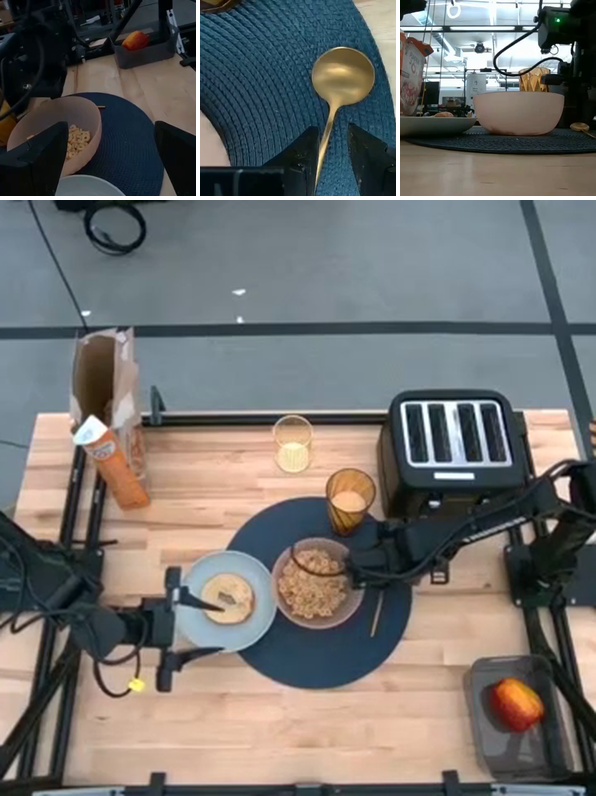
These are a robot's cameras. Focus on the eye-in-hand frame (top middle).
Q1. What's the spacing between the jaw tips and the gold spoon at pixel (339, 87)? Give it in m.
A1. Roughly 0.03 metres.

